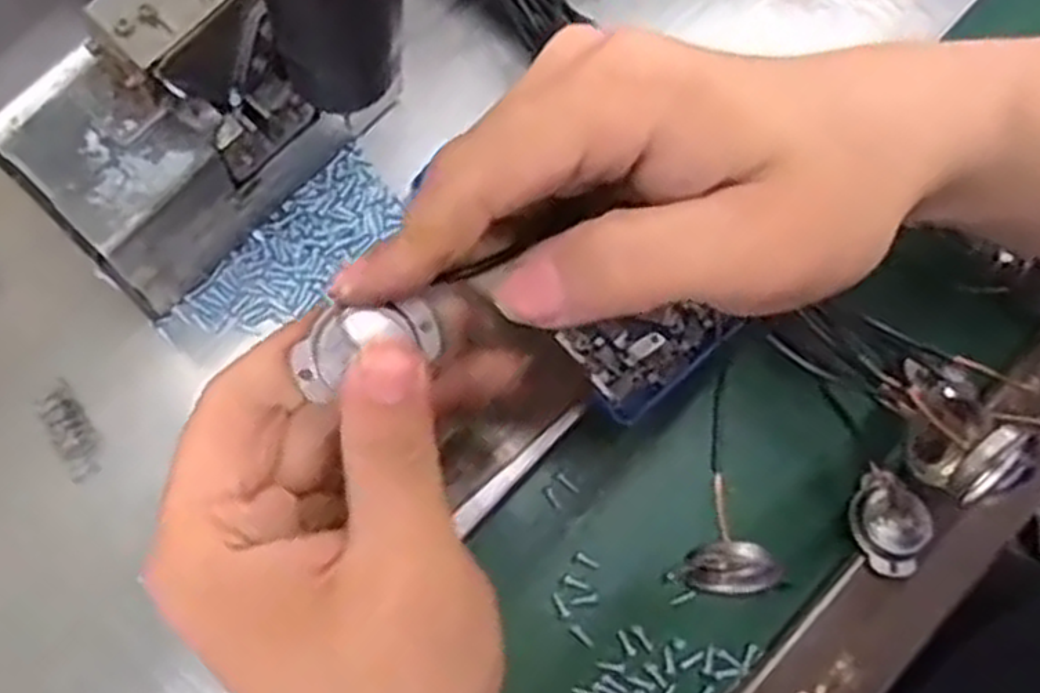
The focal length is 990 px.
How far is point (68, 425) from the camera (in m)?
0.33
